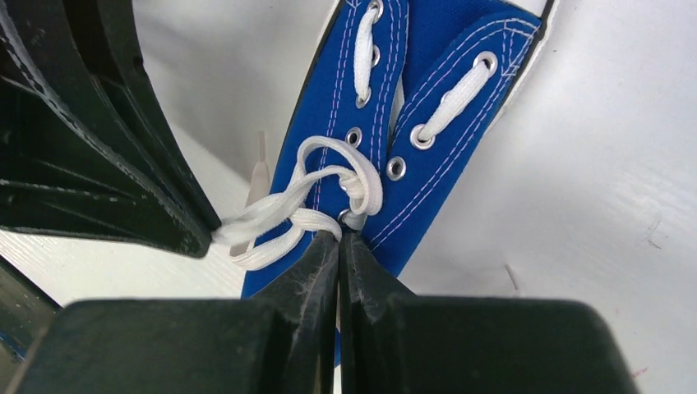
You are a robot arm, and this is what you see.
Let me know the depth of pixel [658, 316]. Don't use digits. sixteen centimetres
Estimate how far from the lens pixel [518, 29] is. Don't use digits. twelve centimetres
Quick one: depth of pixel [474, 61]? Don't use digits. twelve centimetres
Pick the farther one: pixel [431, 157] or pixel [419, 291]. pixel [419, 291]
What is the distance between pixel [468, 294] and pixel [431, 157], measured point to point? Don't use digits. ten centimetres
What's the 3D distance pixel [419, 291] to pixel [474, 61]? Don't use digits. twelve centimetres
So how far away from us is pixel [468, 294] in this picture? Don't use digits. nineteen centimetres
